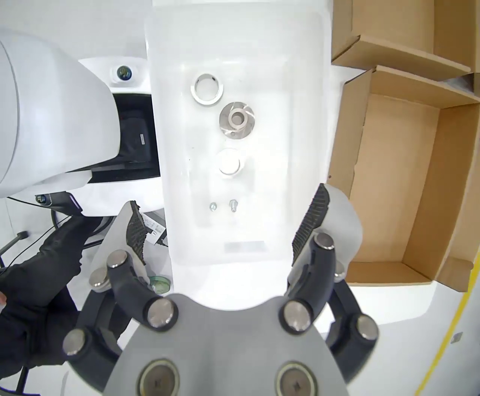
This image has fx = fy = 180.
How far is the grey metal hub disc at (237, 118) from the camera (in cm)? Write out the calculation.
Actual size ~ 5.5 cm
Opposite edges: (237, 101), (237, 139)
Size in the image = 139 - 101 = 38 px
Depth = focal length * actual size / size in the image = 180 * 5.5 / 38 = 26.1 cm
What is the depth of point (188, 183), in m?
0.31
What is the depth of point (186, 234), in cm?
32.5
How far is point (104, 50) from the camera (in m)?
0.88
